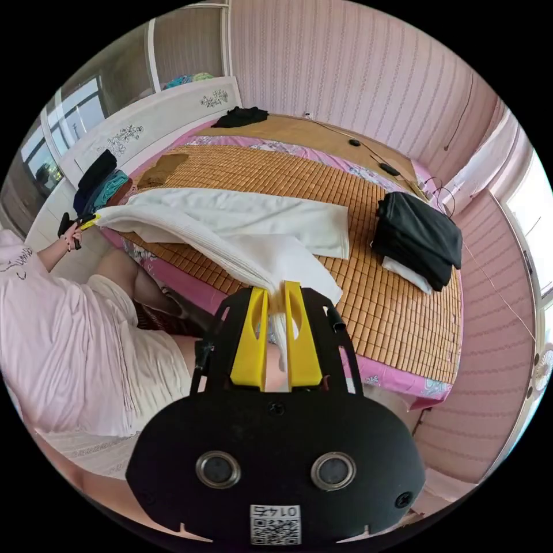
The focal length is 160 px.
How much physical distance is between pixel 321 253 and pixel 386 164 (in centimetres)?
97.8

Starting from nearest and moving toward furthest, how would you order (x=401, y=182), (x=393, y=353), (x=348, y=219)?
(x=393, y=353), (x=348, y=219), (x=401, y=182)

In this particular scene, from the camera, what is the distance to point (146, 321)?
38.8 centimetres

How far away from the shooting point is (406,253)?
352mm

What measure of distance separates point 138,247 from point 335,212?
0.727m

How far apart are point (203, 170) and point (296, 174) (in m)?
0.448

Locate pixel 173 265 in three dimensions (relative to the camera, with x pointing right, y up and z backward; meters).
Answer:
(-0.317, 0.054, -0.427)

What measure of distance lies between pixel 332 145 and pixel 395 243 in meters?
0.909

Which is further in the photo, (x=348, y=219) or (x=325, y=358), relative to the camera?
(x=348, y=219)

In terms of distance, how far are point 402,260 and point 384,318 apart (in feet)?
0.575

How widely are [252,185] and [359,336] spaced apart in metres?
0.648

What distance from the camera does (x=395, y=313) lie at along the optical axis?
1.268ft

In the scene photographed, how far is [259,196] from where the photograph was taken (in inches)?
20.90

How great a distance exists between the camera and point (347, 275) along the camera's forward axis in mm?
429

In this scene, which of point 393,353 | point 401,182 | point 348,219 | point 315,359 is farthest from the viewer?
point 401,182

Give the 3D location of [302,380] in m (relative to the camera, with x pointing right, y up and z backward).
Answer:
(0.010, -0.039, -0.059)

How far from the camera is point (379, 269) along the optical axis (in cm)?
43.8

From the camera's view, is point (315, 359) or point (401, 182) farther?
point (401, 182)

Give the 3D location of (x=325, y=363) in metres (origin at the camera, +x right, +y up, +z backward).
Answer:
(0.021, -0.035, -0.064)

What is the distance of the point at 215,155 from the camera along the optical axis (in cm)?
69.3

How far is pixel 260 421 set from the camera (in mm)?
41

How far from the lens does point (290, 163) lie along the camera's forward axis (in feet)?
2.141
